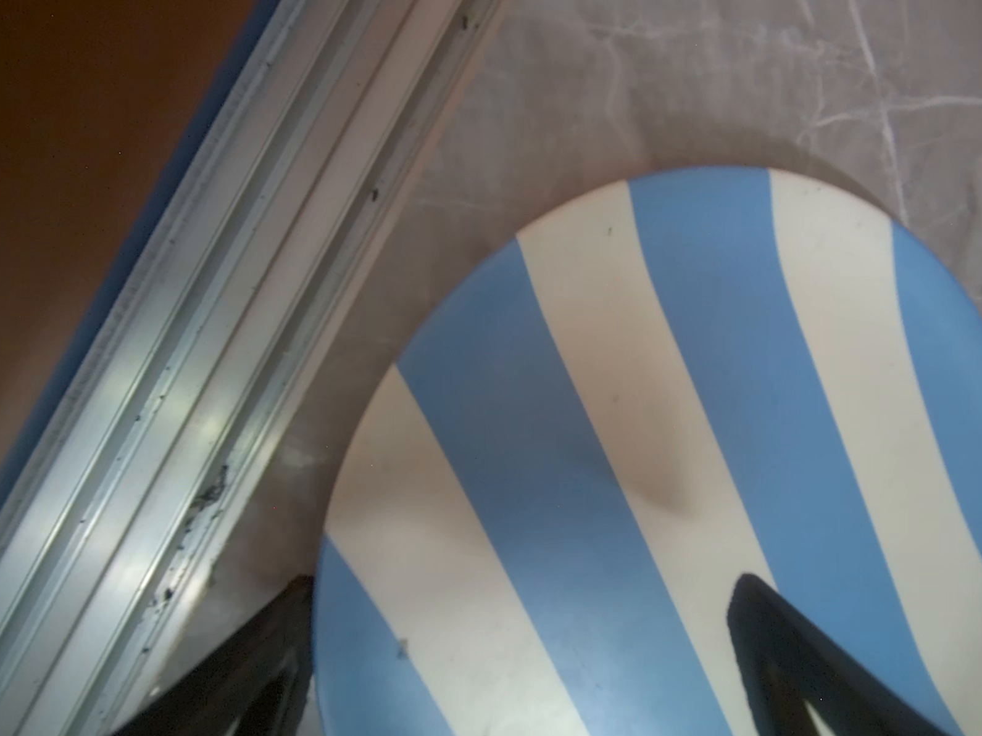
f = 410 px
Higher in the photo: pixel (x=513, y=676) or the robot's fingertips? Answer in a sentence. The robot's fingertips are higher in the photo.
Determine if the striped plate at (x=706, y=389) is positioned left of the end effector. nope
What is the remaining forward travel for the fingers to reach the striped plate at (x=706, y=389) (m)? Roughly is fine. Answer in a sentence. The axial distance from the jaws to the striped plate at (x=706, y=389) is 0.03m.
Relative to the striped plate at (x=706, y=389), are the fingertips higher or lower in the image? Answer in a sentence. In the image, the fingertips appear lower than the striped plate at (x=706, y=389).
